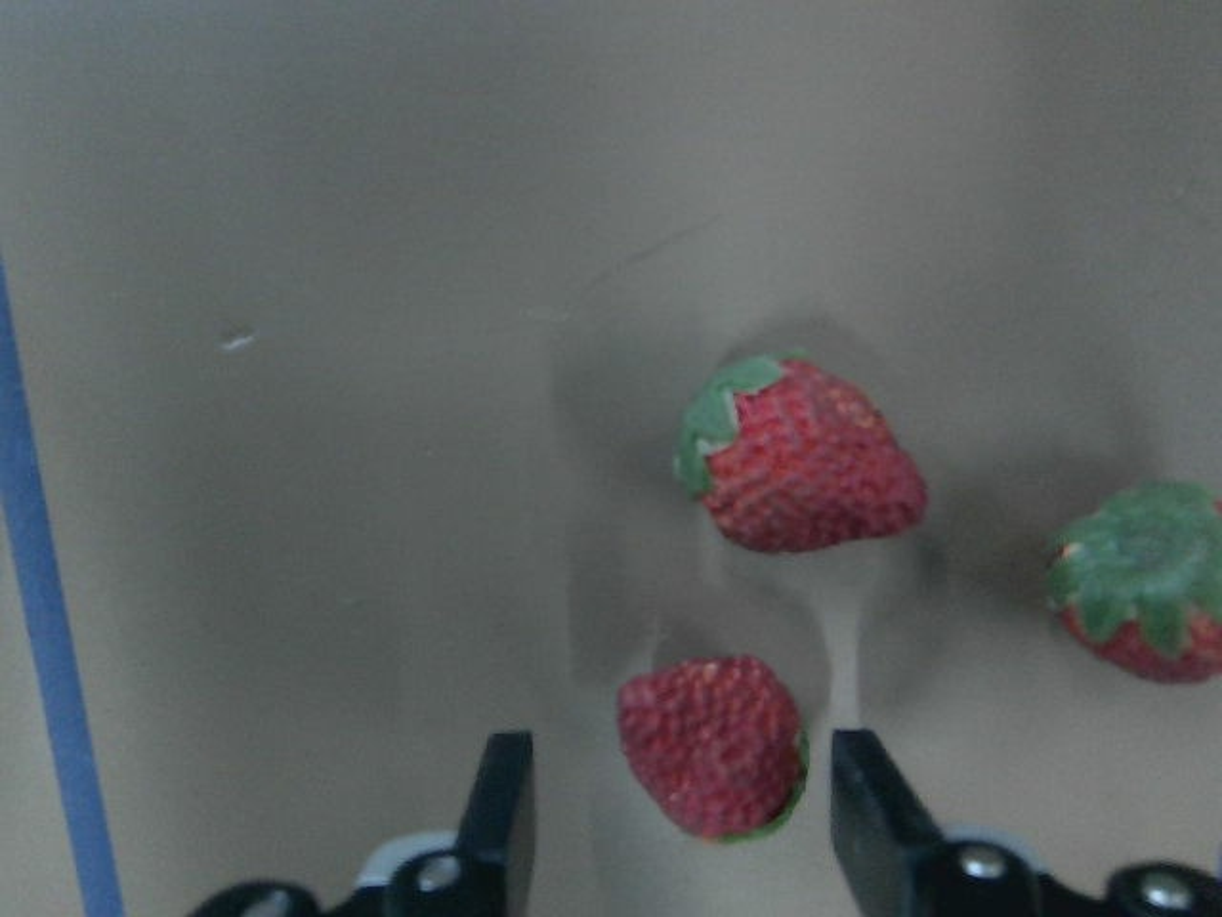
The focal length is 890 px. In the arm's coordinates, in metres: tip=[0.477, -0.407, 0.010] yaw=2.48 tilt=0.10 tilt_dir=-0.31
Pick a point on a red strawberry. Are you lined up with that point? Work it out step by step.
Red strawberry: pixel (711, 726)
Where the gripper would land: (681, 781)
Error right in the image ≈ 0.005 m
Error up in the image ≈ 0.014 m
Image right, in the arm's axes = (cos(yaw), sin(yaw)) = (cos(2.48), sin(2.48)) = (-0.789, 0.614)
Image up, in the arm's axes = (-sin(yaw), cos(yaw)) = (-0.614, -0.789)
Move = error right × image right + error up × image up = 0.005 × (-0.789, 0.614) + 0.014 × (-0.614, -0.789) = (-0.013, -0.008) m
Target = tip + move = (0.477, -0.407) + (-0.013, -0.008) = (0.464, -0.415) m
Distance to move = √((-0.013)² + (-0.008)²) = 0.015 m
Lined up (within 0.02 m)? 0.015 < 0.02, so yes
